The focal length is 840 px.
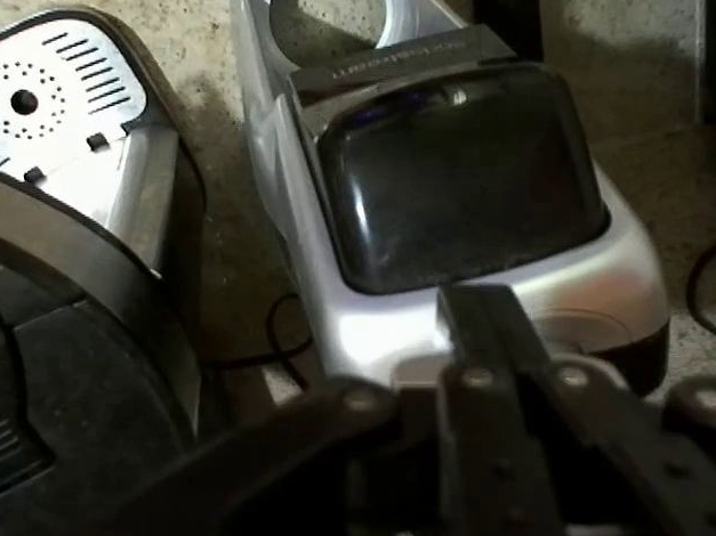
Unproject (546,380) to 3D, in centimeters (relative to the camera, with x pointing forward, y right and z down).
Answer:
(12.9, 2.9, 1.7)

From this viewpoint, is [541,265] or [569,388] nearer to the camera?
[569,388]

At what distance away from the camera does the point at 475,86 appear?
249 mm

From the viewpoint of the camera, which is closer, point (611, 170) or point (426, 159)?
point (426, 159)

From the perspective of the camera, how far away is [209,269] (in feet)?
2.23

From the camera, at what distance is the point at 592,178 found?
257 millimetres

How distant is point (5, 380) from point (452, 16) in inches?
11.00

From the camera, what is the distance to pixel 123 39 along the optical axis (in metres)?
0.57

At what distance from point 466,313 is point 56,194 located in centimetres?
50.0

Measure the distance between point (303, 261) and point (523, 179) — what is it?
0.253ft

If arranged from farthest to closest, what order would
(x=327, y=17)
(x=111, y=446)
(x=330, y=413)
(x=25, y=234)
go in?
(x=327, y=17), (x=111, y=446), (x=25, y=234), (x=330, y=413)

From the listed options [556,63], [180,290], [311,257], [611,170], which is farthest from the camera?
[611,170]

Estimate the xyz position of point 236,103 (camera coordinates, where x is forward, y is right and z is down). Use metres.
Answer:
(0.620, -0.091, -0.123)

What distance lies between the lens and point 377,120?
24.6cm

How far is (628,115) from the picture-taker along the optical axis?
2.218 ft

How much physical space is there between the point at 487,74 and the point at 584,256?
0.06 metres

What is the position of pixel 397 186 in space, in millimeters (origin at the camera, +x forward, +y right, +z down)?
(246, 12, -24)

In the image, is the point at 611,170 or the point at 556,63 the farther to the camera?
the point at 611,170

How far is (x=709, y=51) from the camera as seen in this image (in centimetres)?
64.2

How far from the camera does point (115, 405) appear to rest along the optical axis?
348 mm

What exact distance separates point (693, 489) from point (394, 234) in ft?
0.52

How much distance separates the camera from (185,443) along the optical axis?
36.5 cm

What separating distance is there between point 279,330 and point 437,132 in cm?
48.7
